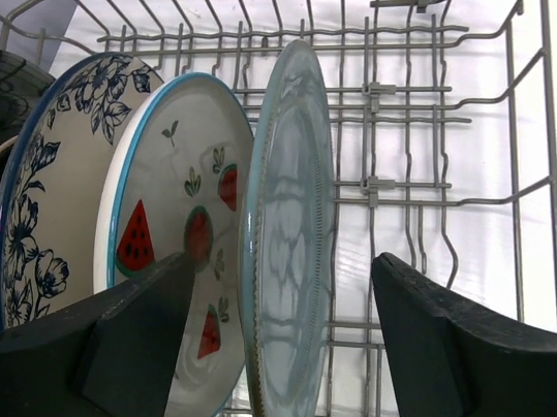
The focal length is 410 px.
is point [430, 95] further away than 16 cm from cam
Write 1 for yes and 0 for no. 1
is point [225, 328] further away than 20 cm from cam
Write 1 for yes and 0 for no. 1
is point [184, 68] further away than 26 cm from cam
Write 1 for yes and 0 for no. 1
is point [512, 0] further away than 20 cm from cam
Write 1 for yes and 0 for no. 1
is point [61, 66] further away than 25 cm from cam
Write 1 for yes and 0 for no. 1
is point [202, 49] further away than 20 cm from cam
Write 1 for yes and 0 for no. 1
